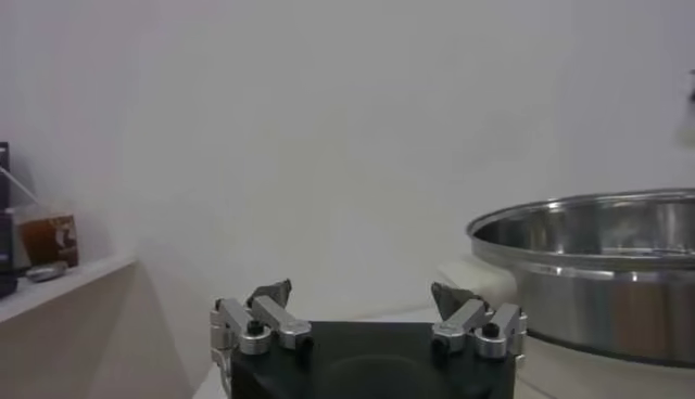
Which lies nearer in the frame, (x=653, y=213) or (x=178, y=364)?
(x=653, y=213)

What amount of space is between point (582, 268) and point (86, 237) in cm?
81.8

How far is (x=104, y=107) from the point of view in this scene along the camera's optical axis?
66.7cm

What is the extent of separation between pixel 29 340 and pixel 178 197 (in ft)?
1.356

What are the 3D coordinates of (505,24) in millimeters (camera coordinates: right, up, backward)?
(293, 331, -663)

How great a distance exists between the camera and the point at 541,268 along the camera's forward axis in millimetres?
283

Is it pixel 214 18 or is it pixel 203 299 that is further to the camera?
pixel 203 299

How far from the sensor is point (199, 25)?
65.1cm

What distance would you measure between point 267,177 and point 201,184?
12.9cm

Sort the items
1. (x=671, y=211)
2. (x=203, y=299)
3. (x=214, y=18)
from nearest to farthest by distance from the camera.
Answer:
(x=671, y=211) < (x=214, y=18) < (x=203, y=299)

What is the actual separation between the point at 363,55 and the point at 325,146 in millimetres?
183

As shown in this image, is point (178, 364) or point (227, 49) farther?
point (178, 364)

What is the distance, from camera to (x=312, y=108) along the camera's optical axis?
674mm

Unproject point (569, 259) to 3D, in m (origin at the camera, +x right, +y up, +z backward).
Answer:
(0.166, -0.044, -0.266)

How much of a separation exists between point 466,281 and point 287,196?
17.50 inches

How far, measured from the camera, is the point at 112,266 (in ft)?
2.110

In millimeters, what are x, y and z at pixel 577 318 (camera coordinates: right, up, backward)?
(172, -89, -268)

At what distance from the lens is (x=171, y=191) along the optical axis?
690 mm

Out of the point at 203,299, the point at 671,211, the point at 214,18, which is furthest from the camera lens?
the point at 203,299

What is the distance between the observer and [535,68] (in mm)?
674

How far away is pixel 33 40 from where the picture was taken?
2.125ft

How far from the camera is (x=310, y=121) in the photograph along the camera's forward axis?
26.68 inches

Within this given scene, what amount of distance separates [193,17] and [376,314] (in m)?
0.668
